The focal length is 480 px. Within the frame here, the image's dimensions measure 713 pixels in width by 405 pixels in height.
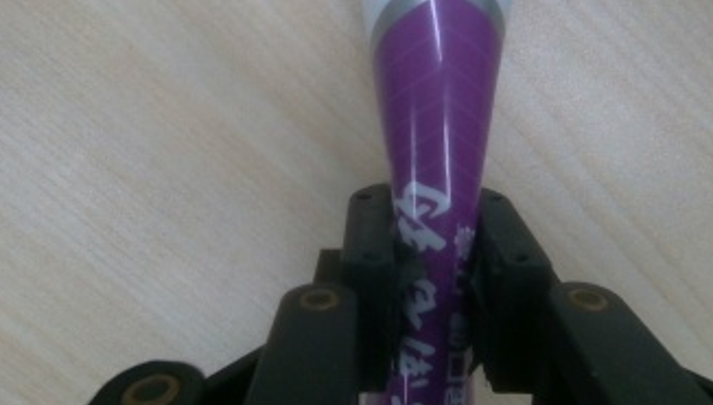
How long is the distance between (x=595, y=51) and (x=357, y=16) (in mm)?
55

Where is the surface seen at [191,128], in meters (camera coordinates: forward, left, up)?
(0.119, 0.041, 0.018)

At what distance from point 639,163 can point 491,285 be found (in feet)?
0.208

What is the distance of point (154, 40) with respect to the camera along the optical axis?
114 mm

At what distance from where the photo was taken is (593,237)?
116 mm

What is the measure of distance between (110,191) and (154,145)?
18 mm

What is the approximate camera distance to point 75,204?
12.7cm

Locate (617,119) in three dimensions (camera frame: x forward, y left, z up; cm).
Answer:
(10.8, -6.2, 2.0)

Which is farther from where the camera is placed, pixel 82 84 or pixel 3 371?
pixel 3 371

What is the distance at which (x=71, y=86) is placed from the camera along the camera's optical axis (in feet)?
0.390

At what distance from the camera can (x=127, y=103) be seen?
0.389ft

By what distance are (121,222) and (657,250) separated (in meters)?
0.137

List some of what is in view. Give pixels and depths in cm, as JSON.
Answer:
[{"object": "purple-and-white toothpaste tube", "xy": [440, 93], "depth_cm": 7.4}]

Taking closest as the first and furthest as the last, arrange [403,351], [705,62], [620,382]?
[620,382] < [403,351] < [705,62]

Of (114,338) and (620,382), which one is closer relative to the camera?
(620,382)

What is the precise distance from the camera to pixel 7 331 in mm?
139

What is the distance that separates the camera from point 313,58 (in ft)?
0.366

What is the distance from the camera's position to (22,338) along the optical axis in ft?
0.457
